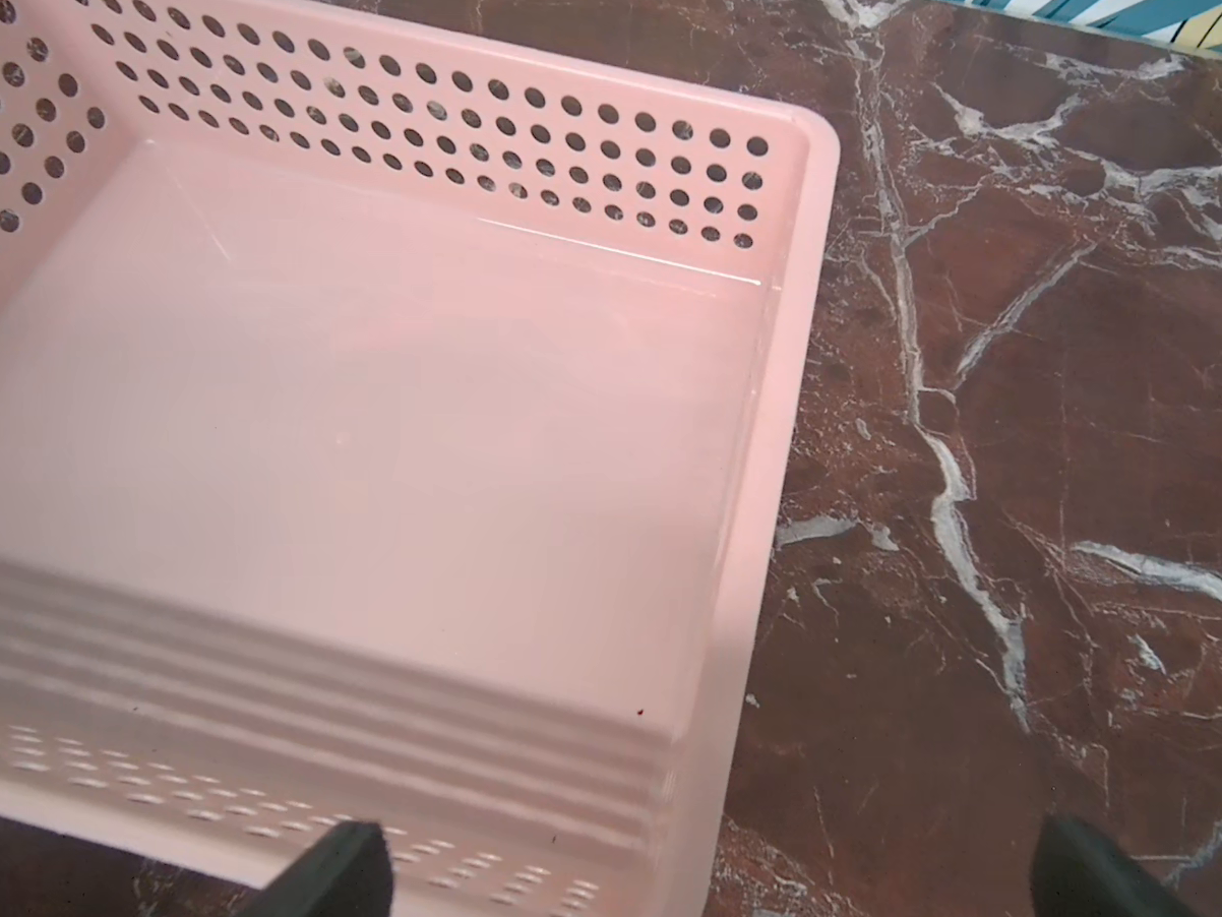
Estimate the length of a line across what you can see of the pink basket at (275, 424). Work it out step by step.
True span ≈ 26.4 cm
Opposite edges: (152, 855), (338, 9)
Span in the image = sqrt((338 - 152)^2 + (855 - 9)^2) = 866 px
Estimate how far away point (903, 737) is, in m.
0.244
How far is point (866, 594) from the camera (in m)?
0.265
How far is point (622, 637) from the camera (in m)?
0.250
